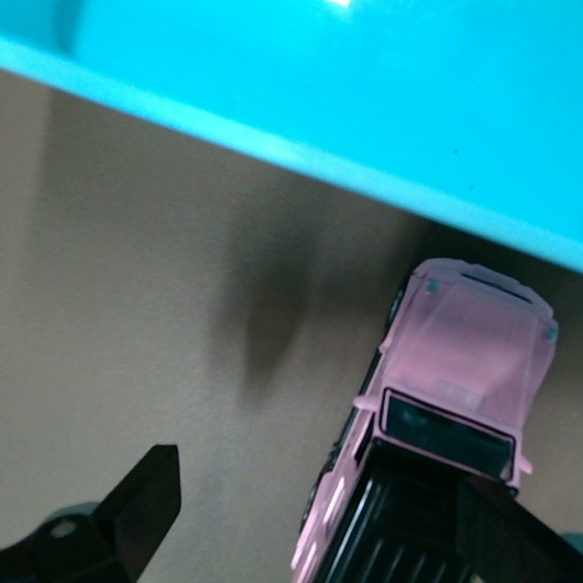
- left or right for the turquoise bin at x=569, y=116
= right
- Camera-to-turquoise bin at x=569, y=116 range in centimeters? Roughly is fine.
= 17
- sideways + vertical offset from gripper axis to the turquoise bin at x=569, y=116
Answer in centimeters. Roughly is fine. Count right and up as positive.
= 8, 11
